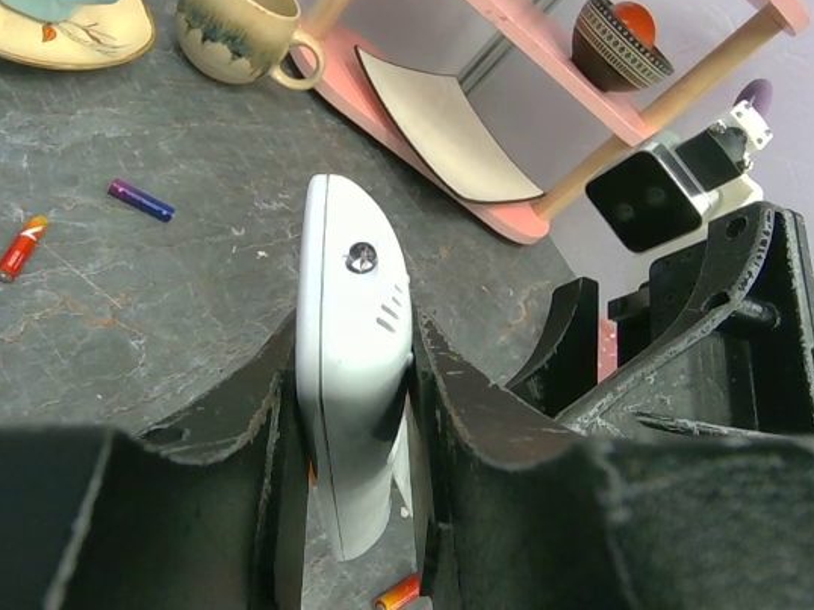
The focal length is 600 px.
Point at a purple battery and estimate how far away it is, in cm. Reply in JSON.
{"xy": [121, 189], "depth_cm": 38.3}
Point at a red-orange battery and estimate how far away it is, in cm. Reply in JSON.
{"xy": [9, 265], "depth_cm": 30.4}
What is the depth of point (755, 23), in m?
0.58
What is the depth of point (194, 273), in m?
0.39
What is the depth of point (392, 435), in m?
0.12
